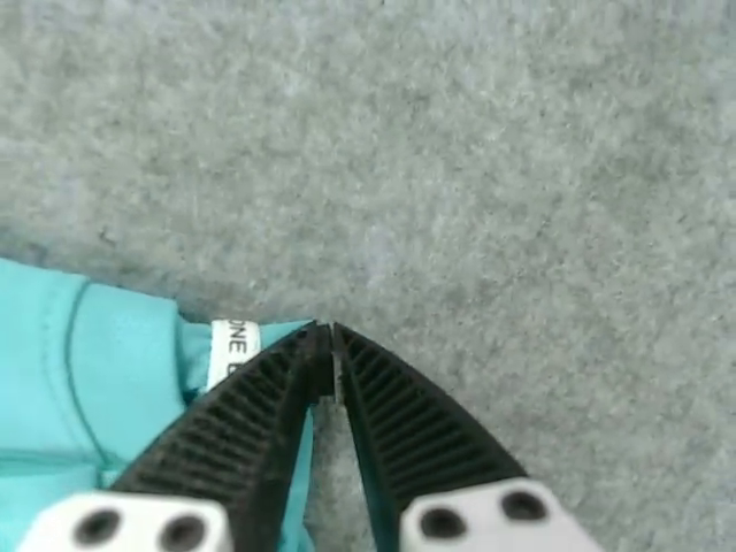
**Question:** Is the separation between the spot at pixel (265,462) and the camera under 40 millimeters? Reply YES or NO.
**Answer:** NO

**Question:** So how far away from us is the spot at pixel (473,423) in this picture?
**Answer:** 96 millimeters

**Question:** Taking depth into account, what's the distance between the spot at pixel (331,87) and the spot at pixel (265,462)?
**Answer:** 82 millimeters

